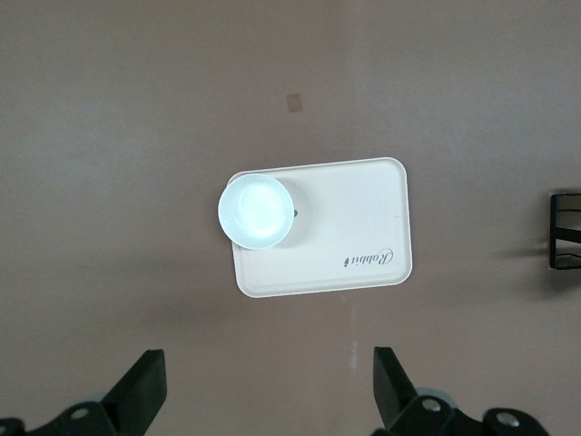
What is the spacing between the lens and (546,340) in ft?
2.041

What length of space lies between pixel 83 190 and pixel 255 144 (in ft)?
1.014

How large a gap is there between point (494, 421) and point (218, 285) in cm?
56.0

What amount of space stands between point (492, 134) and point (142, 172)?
0.596m

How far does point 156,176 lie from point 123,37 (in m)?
0.234

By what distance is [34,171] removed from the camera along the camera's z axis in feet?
1.981

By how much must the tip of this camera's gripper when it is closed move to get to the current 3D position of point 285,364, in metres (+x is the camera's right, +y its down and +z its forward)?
(-0.004, 0.195, 0.469)

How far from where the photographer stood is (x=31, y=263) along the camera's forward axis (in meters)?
0.621

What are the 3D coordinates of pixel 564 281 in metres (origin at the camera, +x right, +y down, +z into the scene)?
(0.475, 0.104, 0.611)

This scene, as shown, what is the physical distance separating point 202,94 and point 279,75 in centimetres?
13.1

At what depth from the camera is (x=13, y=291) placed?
2.052 feet

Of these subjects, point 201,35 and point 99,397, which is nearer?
point 201,35

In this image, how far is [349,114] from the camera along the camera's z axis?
0.587 metres

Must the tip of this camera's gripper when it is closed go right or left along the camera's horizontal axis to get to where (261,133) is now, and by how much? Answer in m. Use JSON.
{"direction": "left", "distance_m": 0.043}

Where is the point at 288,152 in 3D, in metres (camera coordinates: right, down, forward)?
(-0.009, -0.118, 0.595)

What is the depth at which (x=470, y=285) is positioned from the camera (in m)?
0.615

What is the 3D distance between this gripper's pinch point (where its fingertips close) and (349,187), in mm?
463

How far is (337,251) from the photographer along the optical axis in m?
0.610

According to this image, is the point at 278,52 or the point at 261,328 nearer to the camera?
the point at 278,52

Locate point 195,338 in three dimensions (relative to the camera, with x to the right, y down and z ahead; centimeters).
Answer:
(-17.5, 20.9, 63.0)

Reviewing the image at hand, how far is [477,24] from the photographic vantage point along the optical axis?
1.868 feet

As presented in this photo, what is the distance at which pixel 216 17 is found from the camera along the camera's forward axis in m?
0.574

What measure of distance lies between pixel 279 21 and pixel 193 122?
21.7cm

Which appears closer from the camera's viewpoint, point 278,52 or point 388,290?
point 278,52

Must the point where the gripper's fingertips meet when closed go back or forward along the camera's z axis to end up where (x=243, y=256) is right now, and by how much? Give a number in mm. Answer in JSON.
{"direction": "forward", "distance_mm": 449}
